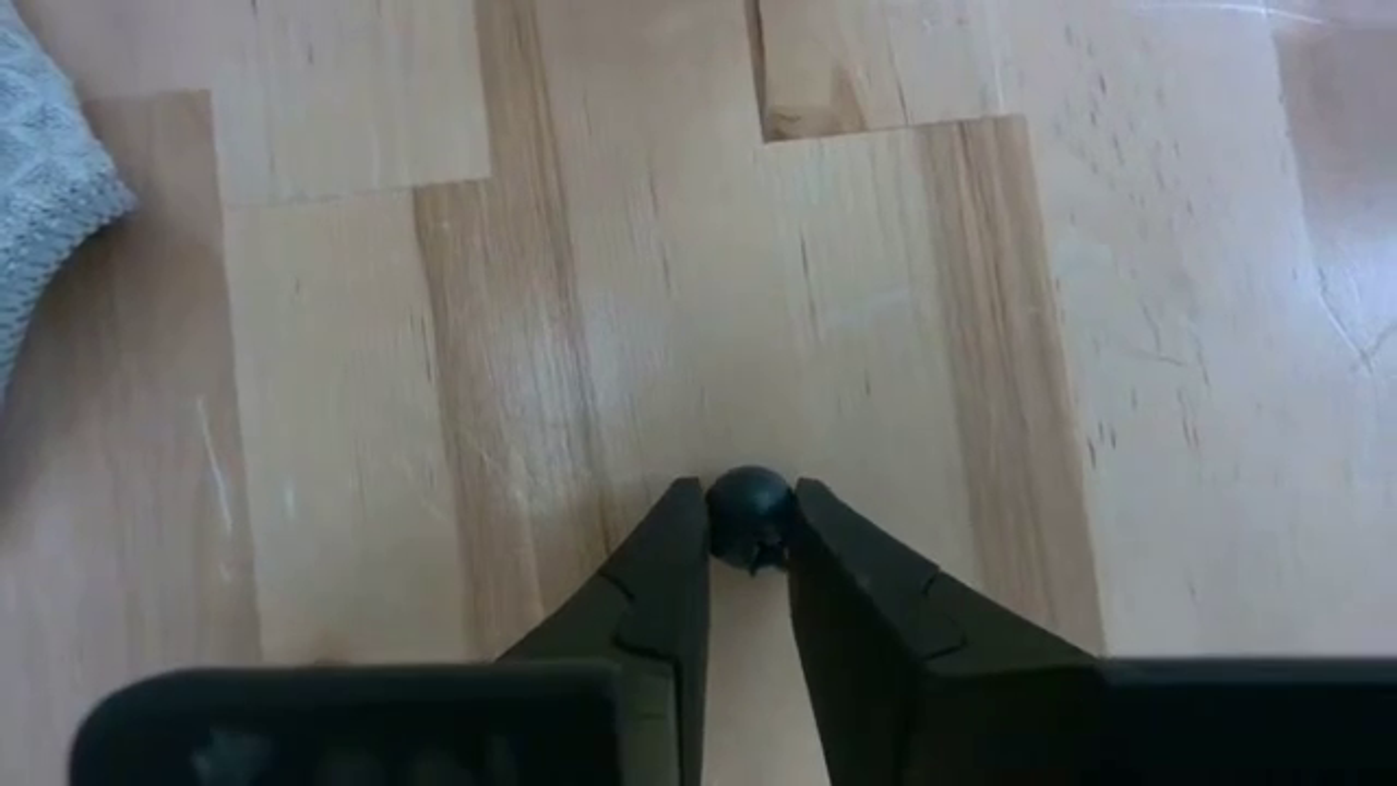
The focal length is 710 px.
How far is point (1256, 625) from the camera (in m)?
0.114
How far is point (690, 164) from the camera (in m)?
0.115
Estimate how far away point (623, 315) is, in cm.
11.4
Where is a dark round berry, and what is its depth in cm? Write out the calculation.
Position in the image: (749, 503)
Endpoints: (751, 466), (751, 573)
Span in pixels = 573 - 466 = 107 px
Physical span ≈ 1.6 cm
Depth = focal length · physical span / span in pixels = 710 · 1.6 / 107 = 10.6 cm
